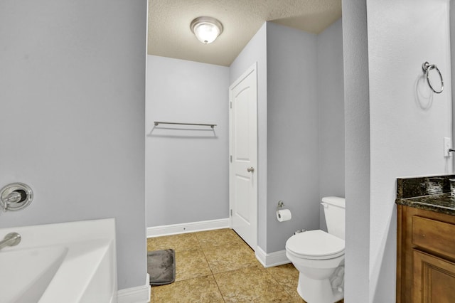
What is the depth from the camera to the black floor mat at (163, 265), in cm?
193.7
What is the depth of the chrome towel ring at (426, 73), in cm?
118.9
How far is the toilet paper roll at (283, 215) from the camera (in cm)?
194.2
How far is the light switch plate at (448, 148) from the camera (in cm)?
126.7
